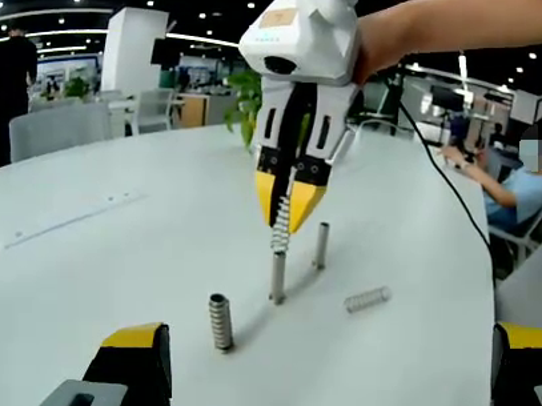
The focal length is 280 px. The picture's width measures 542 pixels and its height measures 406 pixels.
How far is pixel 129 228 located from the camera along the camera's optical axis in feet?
1.272

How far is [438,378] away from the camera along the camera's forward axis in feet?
0.580

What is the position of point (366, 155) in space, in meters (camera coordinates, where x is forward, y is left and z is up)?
(1.009, -0.357, 0.183)

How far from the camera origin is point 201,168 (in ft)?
2.227

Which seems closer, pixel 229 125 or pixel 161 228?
pixel 161 228

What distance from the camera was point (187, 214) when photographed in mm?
444

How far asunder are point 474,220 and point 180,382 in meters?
0.626

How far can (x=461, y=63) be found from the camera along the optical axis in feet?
14.454

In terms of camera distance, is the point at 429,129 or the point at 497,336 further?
the point at 429,129

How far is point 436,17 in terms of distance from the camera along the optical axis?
0.179 meters

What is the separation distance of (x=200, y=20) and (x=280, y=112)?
6.643 metres

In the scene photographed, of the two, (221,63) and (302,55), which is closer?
(302,55)

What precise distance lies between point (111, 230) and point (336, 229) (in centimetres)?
34.9

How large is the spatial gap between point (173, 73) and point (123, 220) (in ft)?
12.968

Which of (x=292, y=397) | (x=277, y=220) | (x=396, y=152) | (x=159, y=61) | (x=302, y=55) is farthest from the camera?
(x=159, y=61)

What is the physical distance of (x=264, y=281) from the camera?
12.12 inches

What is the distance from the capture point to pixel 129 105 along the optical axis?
2.744 m

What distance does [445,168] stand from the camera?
3.149ft

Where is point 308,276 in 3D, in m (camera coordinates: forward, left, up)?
(0.320, -0.042, -0.085)

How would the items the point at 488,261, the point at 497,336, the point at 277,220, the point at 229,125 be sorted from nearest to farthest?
the point at 497,336, the point at 277,220, the point at 488,261, the point at 229,125

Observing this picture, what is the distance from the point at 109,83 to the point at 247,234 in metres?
5.968

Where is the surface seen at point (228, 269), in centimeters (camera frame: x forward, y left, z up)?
(32.3, 5.1, -7.7)

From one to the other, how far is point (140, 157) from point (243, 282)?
590mm
